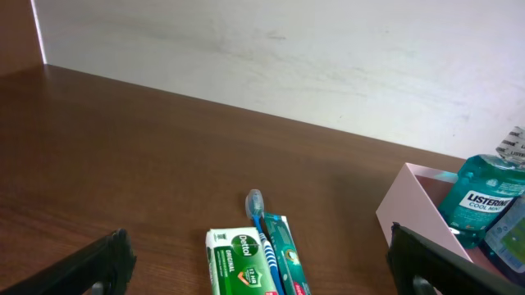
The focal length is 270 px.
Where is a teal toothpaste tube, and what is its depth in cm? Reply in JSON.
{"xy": [289, 262], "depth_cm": 27.0}
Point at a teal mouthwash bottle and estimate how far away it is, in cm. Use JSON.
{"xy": [489, 184], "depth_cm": 30.1}
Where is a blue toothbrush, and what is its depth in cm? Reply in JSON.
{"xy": [254, 205], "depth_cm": 33.0}
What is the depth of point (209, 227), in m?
0.312
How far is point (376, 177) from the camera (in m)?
0.486
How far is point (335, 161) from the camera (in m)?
0.505
